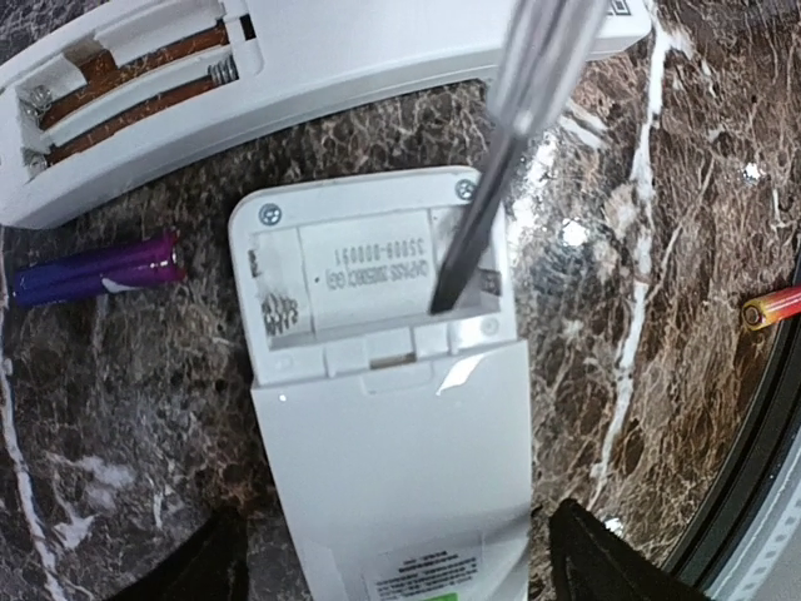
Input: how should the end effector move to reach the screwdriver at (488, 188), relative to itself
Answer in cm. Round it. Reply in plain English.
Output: Seen from the gripper's frame, the fingertips reach the screwdriver at (488, 188) by moving 2 cm right, 7 cm up and 2 cm forward.
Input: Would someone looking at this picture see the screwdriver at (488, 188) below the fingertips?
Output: No.
